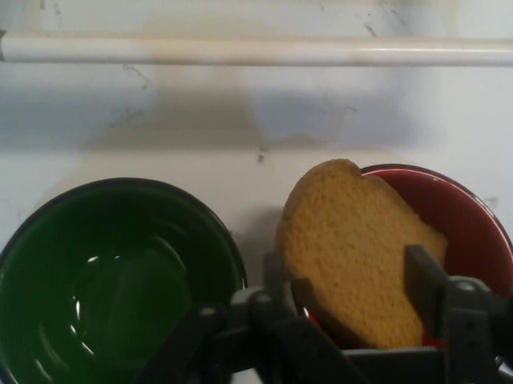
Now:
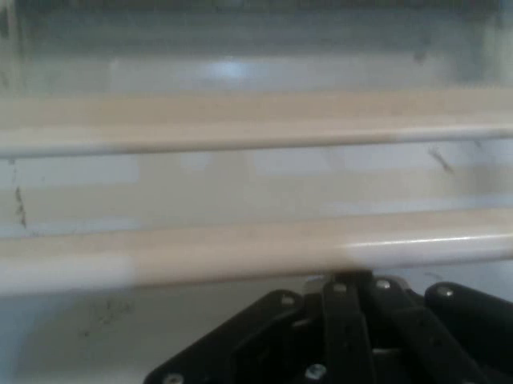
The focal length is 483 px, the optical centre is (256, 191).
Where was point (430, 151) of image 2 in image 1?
[364, 24]
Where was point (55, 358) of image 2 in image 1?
[93, 138]
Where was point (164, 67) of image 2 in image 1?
out of view
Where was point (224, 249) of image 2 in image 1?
[194, 43]
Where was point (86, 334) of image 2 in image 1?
[113, 126]
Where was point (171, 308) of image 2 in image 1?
[168, 115]
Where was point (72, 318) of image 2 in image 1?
[103, 116]
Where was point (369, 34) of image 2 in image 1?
out of view
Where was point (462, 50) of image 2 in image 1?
out of view
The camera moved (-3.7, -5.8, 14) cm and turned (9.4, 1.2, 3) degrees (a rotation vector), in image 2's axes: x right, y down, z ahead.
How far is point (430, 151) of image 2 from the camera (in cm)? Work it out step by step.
Same point in image 1: (364, 24)
Lens distortion: small
Corrected for the turn = (364, 24) rotated by (-9.4, -1.2, -3) degrees = (343, 104)
Shift in x = 343 - 430 = -87 px
Pixels from centre = 343 - 256 = 87 px
Depth = (focal length · move right - pixels from centre · move ahead) / shift = (483 · (-3.7) - 87 · 14) / (-87) = (-1787.1 - 1218) / (-87) = -3005.1 / (-87) = 34.5 cm
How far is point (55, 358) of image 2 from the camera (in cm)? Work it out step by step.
Same point in image 1: (93, 138)
Lens distortion: small
Corrected for the turn = (93, 138) rotated by (-9.4, -1.2, -3) degrees = (82, 226)
Shift in y = 226 - 358 = -132 px
Pixels from centre = 226 - 191 = 35 px
Depth = (focal length · move down - pixels from centre · move ahead) / shift = (483 · (-5.8) - 35 · 14) / (-132) = (-2801.4 - 490) / (-132) = -3291.4 / (-132) = 24.9 cm
